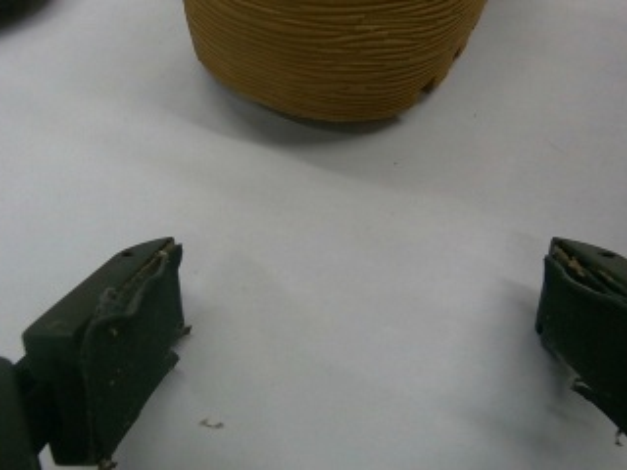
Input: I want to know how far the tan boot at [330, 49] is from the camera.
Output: 101 mm
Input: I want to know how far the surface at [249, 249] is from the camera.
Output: 111 mm
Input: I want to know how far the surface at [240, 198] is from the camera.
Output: 119 mm
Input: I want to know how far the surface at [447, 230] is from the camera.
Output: 113 mm
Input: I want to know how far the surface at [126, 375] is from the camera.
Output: 66 mm
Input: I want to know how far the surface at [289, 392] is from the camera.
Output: 94 mm
